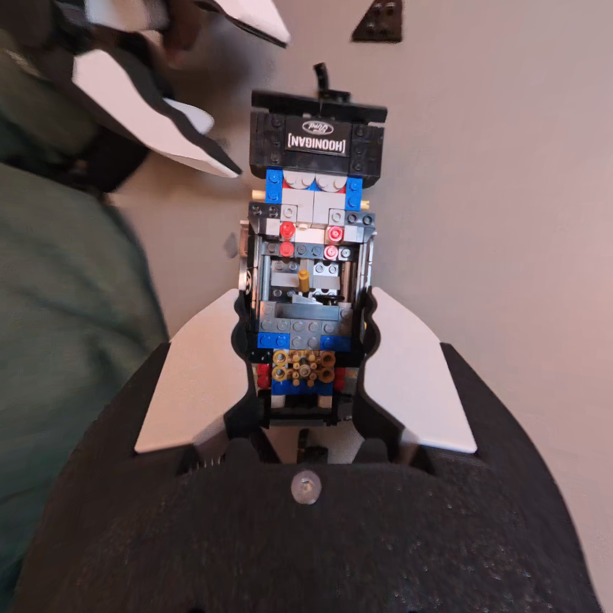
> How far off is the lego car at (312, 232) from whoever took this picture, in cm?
12.9 cm
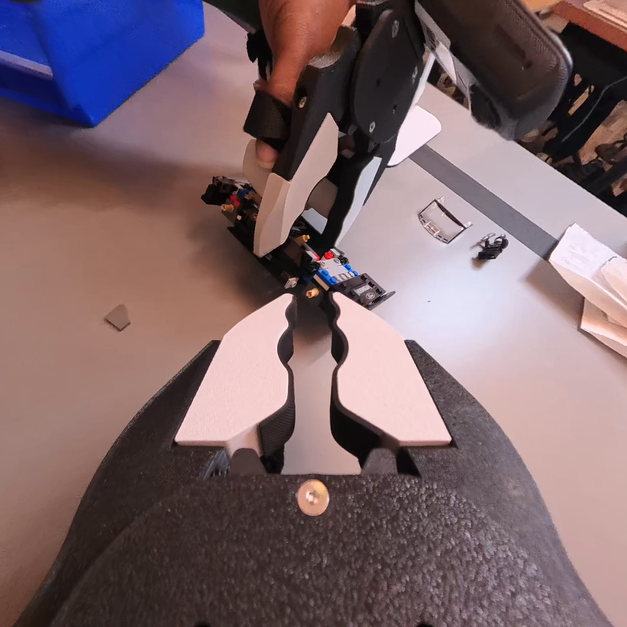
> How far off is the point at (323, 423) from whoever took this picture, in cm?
18.8 cm
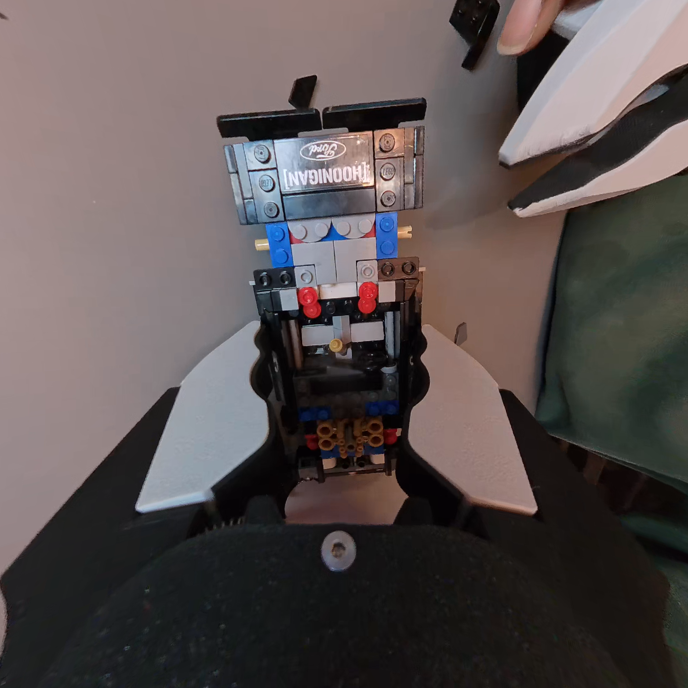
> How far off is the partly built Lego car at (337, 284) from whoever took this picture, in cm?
11.7 cm
